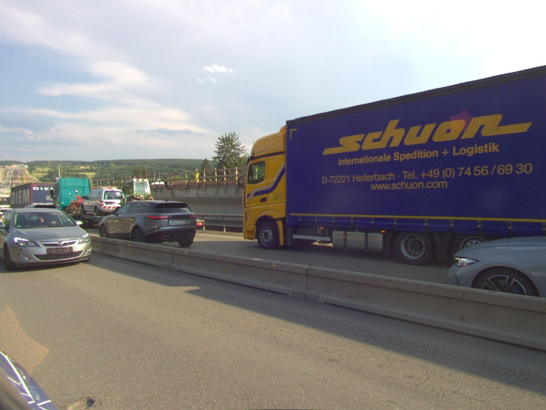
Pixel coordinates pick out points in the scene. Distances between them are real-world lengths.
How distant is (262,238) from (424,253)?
5284mm

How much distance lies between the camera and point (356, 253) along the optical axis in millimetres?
9591

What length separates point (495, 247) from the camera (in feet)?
15.6

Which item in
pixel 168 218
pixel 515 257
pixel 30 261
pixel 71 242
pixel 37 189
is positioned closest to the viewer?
pixel 515 257

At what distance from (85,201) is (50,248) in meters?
16.6

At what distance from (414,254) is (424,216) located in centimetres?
94

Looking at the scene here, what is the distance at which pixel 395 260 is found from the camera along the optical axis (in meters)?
8.48

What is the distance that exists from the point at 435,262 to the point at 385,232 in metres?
1.34

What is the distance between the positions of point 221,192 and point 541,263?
78.9ft

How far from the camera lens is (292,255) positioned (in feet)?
33.3

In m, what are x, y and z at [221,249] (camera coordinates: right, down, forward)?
(-1.73, 1.48, 11.63)

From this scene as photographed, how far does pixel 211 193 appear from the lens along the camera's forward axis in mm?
27730

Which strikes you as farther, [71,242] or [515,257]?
[71,242]

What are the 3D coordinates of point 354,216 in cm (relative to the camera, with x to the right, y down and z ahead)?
(217, 29, 895)

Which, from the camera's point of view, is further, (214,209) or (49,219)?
(214,209)

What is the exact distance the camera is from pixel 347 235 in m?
9.20

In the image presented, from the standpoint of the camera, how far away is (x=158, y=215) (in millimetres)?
10715

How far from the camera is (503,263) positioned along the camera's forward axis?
416 centimetres

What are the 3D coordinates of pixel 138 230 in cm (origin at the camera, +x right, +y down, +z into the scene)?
(-436, 81, 1126)

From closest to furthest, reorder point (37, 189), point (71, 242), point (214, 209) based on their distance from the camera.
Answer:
point (71, 242) < point (214, 209) < point (37, 189)

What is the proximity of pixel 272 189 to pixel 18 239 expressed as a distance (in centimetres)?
690

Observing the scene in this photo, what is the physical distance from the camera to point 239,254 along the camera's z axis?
10491 millimetres

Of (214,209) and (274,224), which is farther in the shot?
(214,209)
